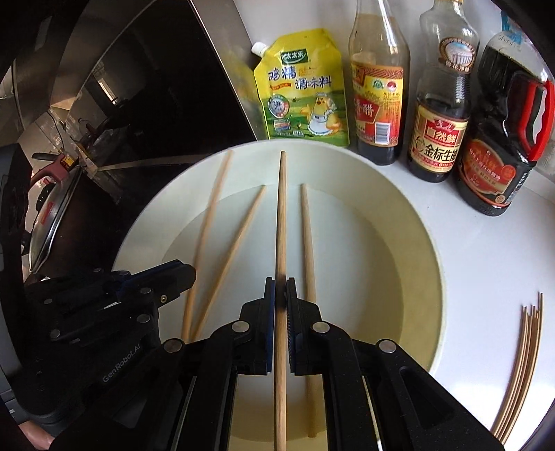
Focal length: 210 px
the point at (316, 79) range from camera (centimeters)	21.7
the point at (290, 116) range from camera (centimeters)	26.6
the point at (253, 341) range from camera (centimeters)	7.3
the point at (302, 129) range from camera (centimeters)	27.4
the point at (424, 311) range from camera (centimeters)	10.8
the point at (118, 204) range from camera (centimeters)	28.7
